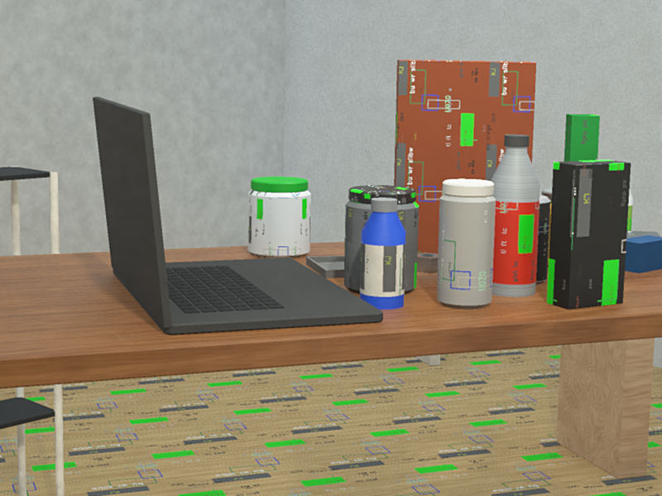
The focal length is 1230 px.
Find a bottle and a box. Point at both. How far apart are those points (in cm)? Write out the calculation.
Bottle: pixel (515, 221), depth: about 147.3 cm
Box: pixel (588, 233), depth: about 141.7 cm
Gap in the image plane: about 7.7 cm
Depth gap = 147.3 - 141.7 = 5.6 cm
Straight-line distance = sqrt(gap in the image plane^2 + depth gap^2) = sqrt(7.7^2 + 5.6^2) = 9.5 cm
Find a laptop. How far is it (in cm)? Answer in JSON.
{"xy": [199, 283], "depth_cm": 147.4}
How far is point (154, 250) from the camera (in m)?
1.256
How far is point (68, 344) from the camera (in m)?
1.221
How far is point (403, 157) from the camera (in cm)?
165.6
